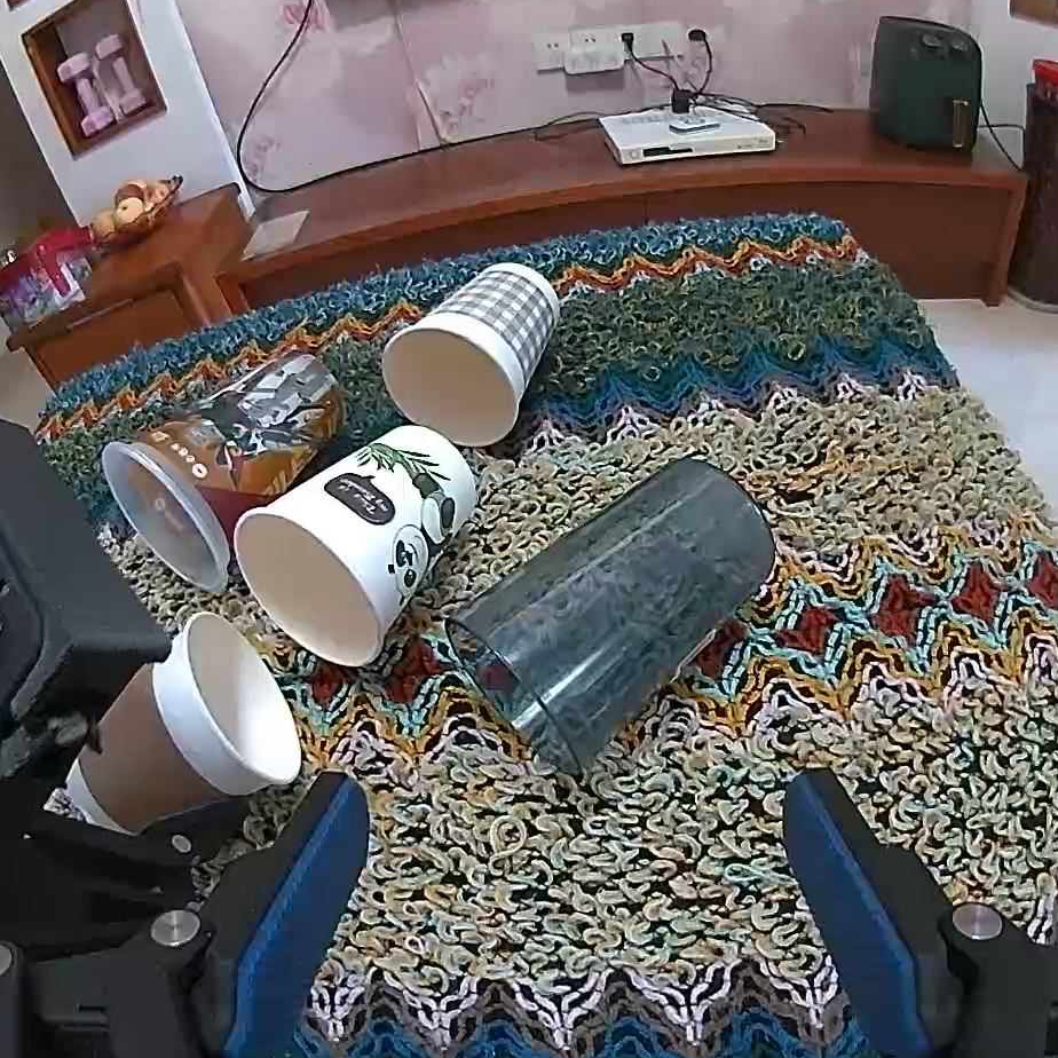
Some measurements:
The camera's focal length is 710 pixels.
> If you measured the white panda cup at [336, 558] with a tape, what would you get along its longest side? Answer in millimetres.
99 millimetres
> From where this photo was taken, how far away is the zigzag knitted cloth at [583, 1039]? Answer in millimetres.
194 millimetres
